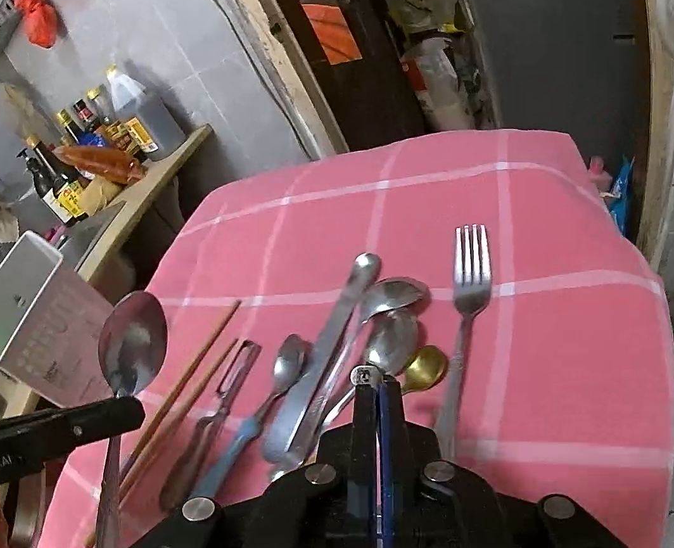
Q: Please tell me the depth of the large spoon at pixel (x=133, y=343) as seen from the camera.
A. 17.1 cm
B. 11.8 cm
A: A
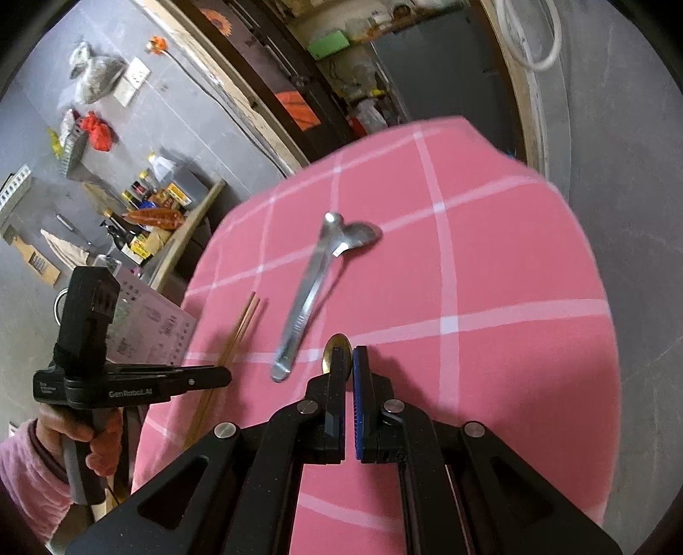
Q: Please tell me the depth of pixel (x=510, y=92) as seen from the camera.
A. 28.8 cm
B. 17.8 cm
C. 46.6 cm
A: C
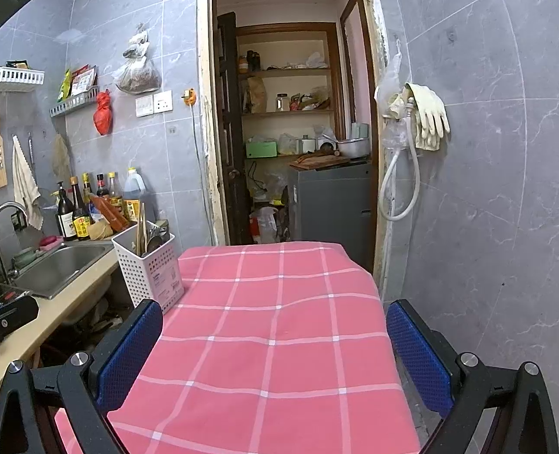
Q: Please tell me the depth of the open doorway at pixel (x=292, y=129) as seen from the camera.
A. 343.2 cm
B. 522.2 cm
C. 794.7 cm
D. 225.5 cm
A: D
